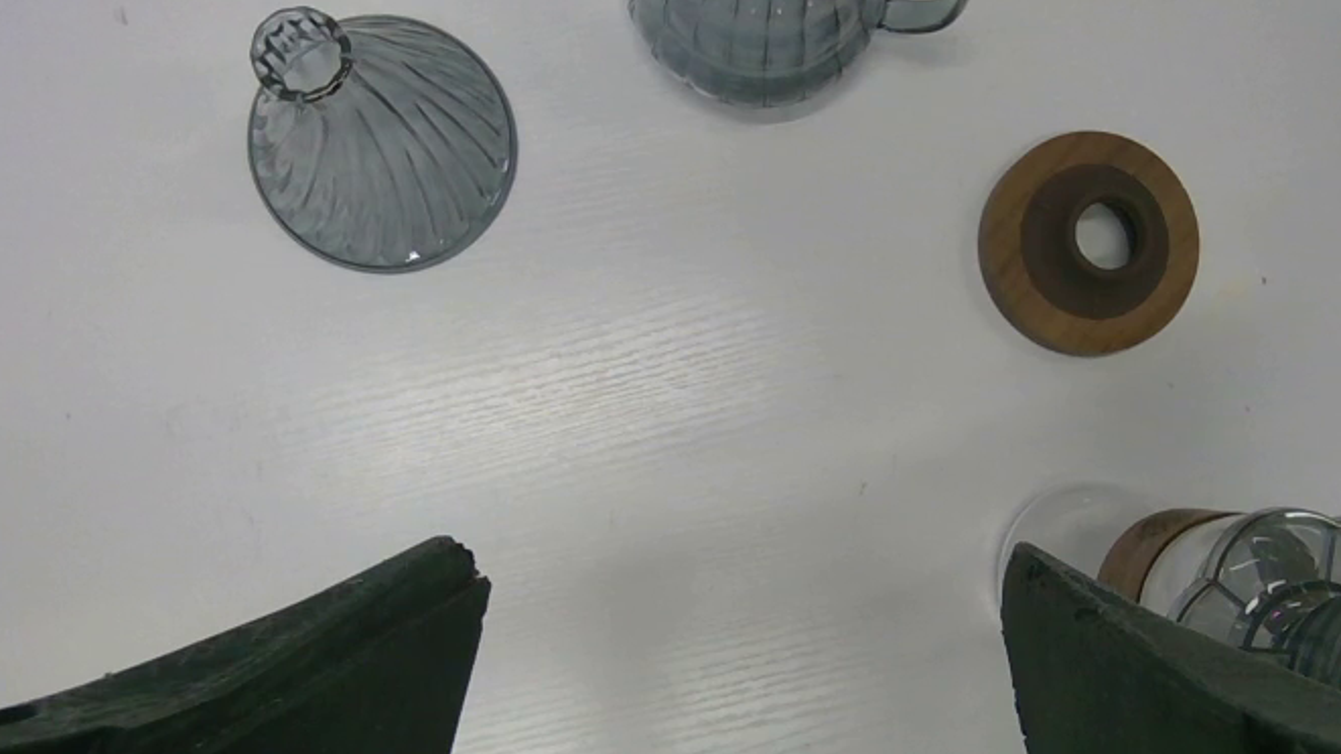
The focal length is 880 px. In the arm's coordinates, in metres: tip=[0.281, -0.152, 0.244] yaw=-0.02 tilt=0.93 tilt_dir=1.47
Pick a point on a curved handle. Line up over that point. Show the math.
Curved handle: pixel (915, 17)
Spot straight below the gripper: (701, 516)
Gap right in the image ≈ 0.088 m
Gap up in the image ≈ 0.212 m
Image right, in the arm's axes = (cos(yaw), sin(yaw)) = (cos(-0.02), sin(-0.02)) = (1.000, -0.020)
Image up, in the arm's axes = (-sin(yaw), cos(yaw)) = (0.020, 1.000)
Move = gap right × image right + gap up × image up = 0.088 × (1.000, -0.020) + 0.212 × (0.020, 1.000) = (0.092, 0.210) m
Target = tip + move = (0.281, -0.152) + (0.092, 0.210) = (0.373, 0.058) m
Length of the move = √(0.092² + 0.210²) = 0.229 m
Lined up already (within 0.02 m)? 0.229 ≥ 0.02, so no
